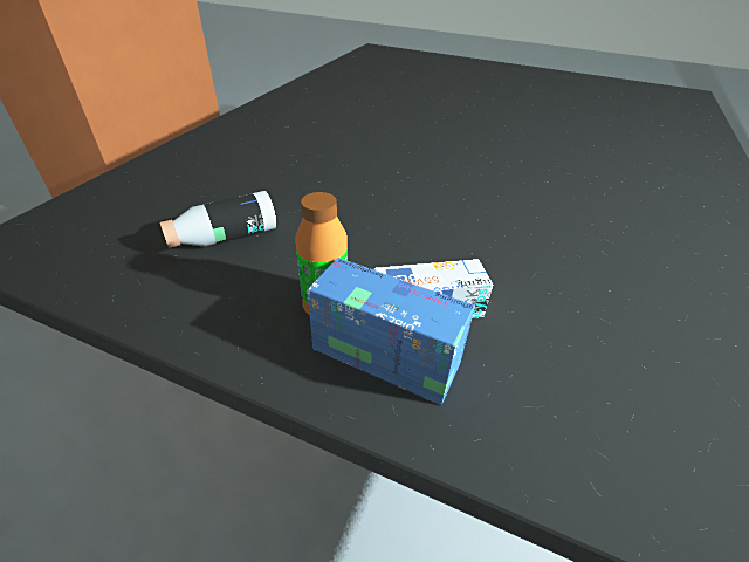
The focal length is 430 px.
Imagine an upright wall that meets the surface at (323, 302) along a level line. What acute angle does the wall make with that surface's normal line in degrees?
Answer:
Approximately 89 deg.
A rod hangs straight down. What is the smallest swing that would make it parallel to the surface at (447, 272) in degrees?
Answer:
Approximately 90 deg.
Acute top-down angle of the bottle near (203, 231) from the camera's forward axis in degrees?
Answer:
Approximately 59 deg.
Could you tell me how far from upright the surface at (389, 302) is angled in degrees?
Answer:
Approximately 90 deg.
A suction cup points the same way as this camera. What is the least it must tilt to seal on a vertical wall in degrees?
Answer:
Approximately 41 deg.
